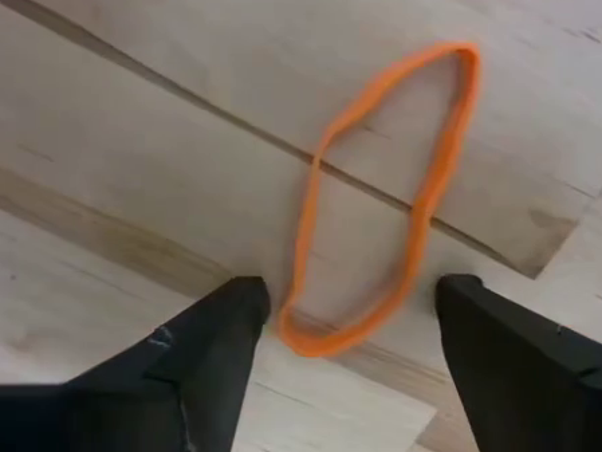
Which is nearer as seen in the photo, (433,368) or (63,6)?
(63,6)

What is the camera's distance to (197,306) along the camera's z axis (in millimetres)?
85

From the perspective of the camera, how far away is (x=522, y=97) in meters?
0.091

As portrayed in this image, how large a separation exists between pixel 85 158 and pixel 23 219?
2.2 cm

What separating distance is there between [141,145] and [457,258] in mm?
77

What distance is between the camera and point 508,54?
0.089 m

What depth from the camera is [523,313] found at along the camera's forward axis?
0.267 ft

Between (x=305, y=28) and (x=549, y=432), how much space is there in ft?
0.276

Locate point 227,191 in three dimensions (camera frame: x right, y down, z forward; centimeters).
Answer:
(-1.7, -0.8, 10.1)

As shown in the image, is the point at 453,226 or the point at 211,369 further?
the point at 453,226

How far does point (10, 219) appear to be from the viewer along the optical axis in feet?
0.346

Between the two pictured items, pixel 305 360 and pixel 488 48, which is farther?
pixel 305 360

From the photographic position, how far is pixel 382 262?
104 millimetres

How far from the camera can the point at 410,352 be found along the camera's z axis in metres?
0.112

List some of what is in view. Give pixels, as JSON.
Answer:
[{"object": "orange rubber band", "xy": [384, 201]}]

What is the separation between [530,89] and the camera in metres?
0.091

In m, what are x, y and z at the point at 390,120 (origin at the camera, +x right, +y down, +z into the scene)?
(0.020, -0.023, 0.094)

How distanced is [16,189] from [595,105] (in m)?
0.131
